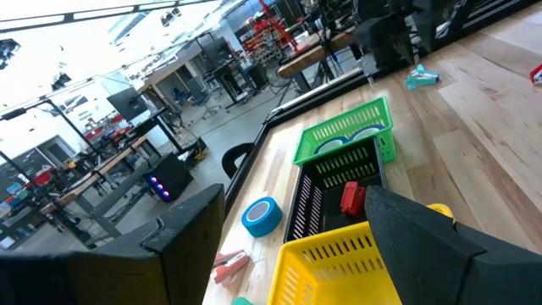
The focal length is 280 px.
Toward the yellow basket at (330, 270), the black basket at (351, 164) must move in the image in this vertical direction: down.
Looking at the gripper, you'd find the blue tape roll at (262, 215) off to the left in this shot.
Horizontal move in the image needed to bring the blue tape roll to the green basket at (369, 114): right.
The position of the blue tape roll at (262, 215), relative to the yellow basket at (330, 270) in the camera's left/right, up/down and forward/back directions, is 7 centimetres to the left, 3 centimetres up and 14 centimetres forward.
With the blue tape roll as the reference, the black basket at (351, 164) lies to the right in the picture.
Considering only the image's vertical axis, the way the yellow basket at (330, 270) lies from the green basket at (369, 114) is down.
